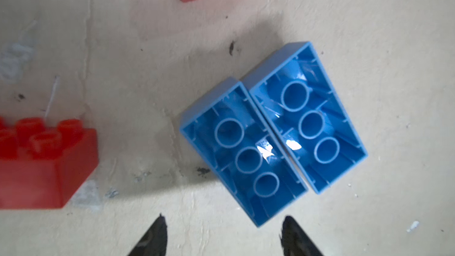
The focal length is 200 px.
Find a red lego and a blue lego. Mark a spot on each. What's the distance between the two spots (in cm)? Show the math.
Red lego: pixel (25, 165), depth ≈ 7.1 cm
Blue lego: pixel (289, 86), depth ≈ 8.8 cm
Gap across the image ≈ 10.1 cm
Depth gap = 8.8 - 7.1 = 1.7 cm
Distance = √(gap across the image² + depth gap²) = √(10.1² + 1.7²) = 10.2 cm
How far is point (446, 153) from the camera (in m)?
0.141
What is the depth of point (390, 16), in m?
0.111
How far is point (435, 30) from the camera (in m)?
0.117
